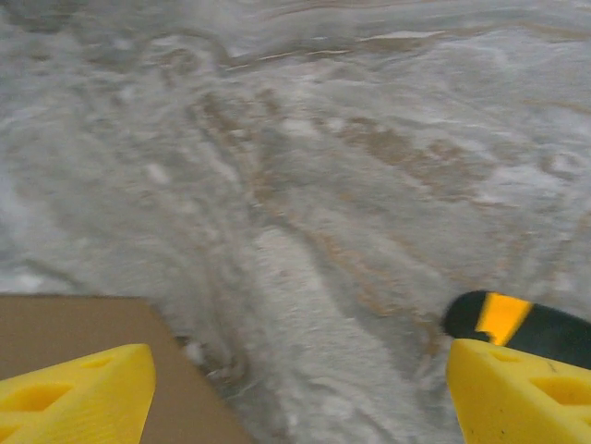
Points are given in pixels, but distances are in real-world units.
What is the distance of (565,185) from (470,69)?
0.112 metres

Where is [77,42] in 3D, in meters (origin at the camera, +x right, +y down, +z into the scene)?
(-0.276, -0.226, 0.448)

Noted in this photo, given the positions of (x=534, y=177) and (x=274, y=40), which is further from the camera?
(x=274, y=40)

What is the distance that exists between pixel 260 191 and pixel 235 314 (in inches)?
4.33

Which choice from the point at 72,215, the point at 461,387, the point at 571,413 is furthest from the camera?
the point at 72,215

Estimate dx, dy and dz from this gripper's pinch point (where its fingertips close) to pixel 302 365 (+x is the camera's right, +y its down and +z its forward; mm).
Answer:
(3, 77, 190)

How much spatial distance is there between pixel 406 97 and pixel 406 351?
199mm

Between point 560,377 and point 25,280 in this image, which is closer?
point 560,377

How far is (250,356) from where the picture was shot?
299 mm

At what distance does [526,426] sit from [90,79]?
508mm

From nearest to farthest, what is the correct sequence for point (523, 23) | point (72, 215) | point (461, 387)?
point (461, 387) < point (523, 23) < point (72, 215)

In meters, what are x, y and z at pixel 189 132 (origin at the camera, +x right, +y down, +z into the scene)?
(-0.108, -0.090, 0.362)

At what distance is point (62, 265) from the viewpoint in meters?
0.388

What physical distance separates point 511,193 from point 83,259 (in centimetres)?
40.3

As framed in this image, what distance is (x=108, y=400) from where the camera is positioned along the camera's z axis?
0.072 meters

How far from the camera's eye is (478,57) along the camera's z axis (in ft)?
0.918

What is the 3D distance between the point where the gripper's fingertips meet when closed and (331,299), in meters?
0.195

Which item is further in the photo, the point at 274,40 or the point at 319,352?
the point at 274,40

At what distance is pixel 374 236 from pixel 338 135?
0.302ft

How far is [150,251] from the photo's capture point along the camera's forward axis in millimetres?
352

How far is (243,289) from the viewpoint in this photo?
31.2 centimetres

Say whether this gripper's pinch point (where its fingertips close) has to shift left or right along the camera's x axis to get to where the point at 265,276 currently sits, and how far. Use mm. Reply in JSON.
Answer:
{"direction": "left", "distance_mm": 28}

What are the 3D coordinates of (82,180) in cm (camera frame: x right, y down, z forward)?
(-24.0, -4.7, 40.1)

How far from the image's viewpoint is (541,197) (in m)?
0.248

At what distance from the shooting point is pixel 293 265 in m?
0.300

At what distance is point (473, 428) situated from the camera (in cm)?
8.4

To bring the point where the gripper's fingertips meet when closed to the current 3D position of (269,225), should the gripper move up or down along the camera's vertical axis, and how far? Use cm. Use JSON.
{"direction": "up", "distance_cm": 3.3}
